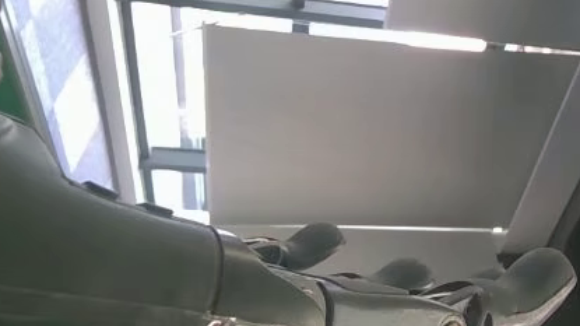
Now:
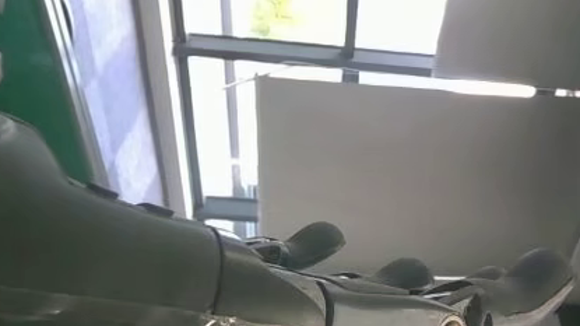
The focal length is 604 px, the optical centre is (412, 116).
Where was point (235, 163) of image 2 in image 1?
[182, 113]
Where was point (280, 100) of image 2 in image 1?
[228, 50]
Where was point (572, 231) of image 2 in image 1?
[517, 184]
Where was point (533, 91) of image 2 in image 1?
[484, 45]
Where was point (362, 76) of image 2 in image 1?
[313, 26]
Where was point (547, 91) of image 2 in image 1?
[497, 46]
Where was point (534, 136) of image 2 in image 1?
[483, 90]
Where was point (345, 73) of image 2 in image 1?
[296, 23]
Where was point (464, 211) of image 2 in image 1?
[414, 164]
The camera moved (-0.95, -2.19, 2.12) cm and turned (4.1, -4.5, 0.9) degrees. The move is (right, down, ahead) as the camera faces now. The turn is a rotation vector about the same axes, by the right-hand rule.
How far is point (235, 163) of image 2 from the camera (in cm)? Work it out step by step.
Match in image 1: (182, 113)
Lens distortion: small
Without the rotation = (182, 113) rotated by (-4.1, 4.5, -0.9) degrees = (235, 159)
Disparity in y = 159 - 163 = -4 px, too small to triangulate
Depth by eye ≈ 390.6 cm
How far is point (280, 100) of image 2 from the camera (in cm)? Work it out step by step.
Match in image 1: (228, 50)
Lens distortion: small
Without the rotation = (228, 50) rotated by (-4.1, 4.5, -0.9) degrees = (279, 97)
Disparity in y = 97 - 100 = -3 px, too small to triangulate
Depth by eye ≈ 352.7 cm
